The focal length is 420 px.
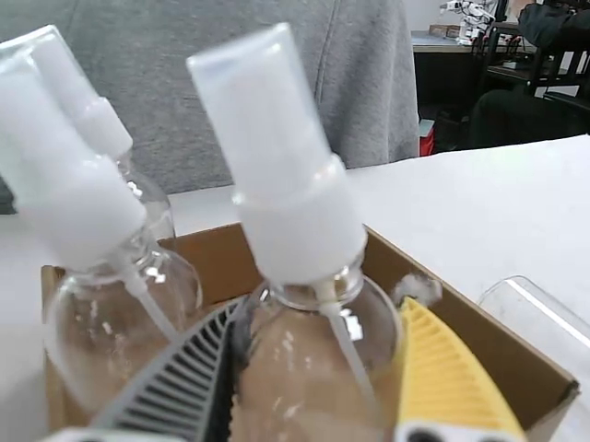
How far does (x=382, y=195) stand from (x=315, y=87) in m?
0.144

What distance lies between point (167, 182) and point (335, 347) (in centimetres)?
36.9

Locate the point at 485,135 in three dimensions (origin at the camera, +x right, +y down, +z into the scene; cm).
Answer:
(64.3, -29.6, 143.6)

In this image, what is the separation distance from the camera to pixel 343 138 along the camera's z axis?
1.664 ft

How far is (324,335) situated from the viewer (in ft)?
0.296

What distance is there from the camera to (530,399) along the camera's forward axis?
16.8 centimetres

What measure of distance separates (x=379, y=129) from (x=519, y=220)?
0.199 meters

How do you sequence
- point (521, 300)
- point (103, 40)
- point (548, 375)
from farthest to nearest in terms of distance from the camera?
point (103, 40)
point (521, 300)
point (548, 375)

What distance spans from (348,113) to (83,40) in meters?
0.279

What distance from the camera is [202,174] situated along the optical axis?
43.8 cm

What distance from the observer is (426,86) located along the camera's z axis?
6.057 ft

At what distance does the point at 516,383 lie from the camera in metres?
0.173

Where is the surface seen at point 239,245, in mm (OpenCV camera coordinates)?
(-36, 14, 252)

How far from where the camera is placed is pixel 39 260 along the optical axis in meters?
0.325

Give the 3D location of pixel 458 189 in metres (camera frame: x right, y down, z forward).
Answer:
(0.169, -0.034, 0.440)

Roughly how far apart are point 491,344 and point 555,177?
0.364 m

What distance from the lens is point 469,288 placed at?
11.44 inches

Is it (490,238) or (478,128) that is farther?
(478,128)

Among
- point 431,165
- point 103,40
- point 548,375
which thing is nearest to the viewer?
point 548,375

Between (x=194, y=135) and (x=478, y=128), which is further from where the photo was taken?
(x=478, y=128)

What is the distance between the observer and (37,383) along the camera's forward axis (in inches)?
8.88

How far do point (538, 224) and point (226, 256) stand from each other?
286mm

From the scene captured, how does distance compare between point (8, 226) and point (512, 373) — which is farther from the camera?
point (8, 226)
